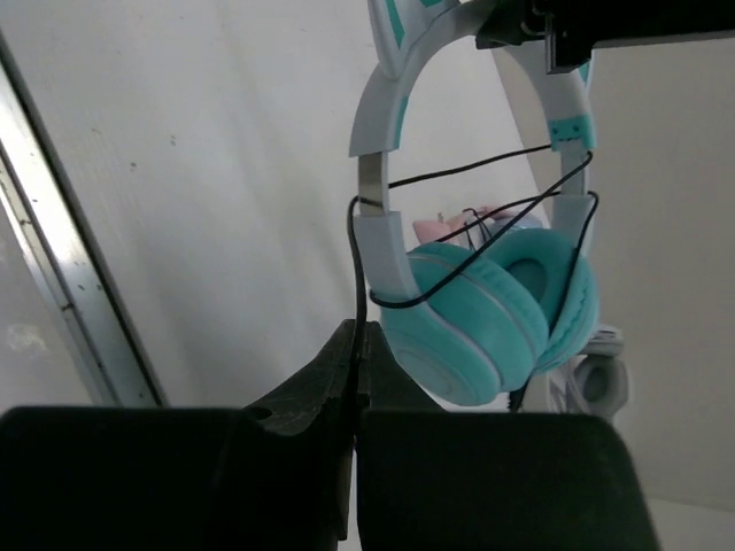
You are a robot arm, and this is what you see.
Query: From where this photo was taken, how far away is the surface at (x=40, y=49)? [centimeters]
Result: 31.0 cm
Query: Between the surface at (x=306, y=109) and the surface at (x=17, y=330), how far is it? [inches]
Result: 12.5 in
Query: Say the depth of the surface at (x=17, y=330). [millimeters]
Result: 271 mm
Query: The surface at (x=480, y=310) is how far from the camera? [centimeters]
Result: 20.4 cm
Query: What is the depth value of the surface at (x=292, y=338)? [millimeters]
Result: 407 mm
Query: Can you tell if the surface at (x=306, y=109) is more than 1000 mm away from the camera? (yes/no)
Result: no
